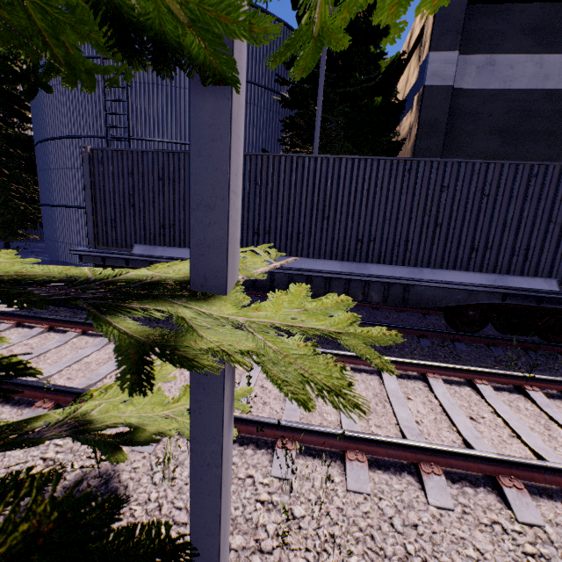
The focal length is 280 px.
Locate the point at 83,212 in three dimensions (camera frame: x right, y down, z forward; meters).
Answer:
(-9.42, -3.25, 13.42)

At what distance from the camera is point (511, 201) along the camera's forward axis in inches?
237

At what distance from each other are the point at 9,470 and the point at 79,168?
14.1 m

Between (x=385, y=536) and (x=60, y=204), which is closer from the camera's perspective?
(x=385, y=536)

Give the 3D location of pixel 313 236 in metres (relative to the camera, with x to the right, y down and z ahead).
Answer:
(0.78, -1.07, 6.80)

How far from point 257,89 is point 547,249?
42.9 ft

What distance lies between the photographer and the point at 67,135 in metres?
12.9

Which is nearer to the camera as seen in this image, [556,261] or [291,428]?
[291,428]

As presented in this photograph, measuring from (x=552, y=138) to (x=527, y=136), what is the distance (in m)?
0.80

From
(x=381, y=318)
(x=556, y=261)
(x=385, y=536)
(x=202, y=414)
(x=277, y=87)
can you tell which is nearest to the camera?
(x=202, y=414)

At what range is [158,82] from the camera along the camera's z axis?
11969 millimetres

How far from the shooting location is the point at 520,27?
916cm

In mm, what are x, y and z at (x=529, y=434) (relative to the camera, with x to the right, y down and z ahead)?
(3265, 2010, 3686)

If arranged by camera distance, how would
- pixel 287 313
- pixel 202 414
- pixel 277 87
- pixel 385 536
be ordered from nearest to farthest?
pixel 287 313 → pixel 202 414 → pixel 385 536 → pixel 277 87

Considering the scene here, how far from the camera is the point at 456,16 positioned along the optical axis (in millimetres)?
9172

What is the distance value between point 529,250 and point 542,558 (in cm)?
583

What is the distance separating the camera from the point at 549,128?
9.57m

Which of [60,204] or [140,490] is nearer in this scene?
[140,490]

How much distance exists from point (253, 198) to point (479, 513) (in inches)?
255

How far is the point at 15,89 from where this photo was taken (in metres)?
16.6

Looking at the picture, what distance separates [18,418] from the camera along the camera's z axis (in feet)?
11.2

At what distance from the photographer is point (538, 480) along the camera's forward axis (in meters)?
2.88

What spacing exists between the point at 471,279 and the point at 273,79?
13.1 meters
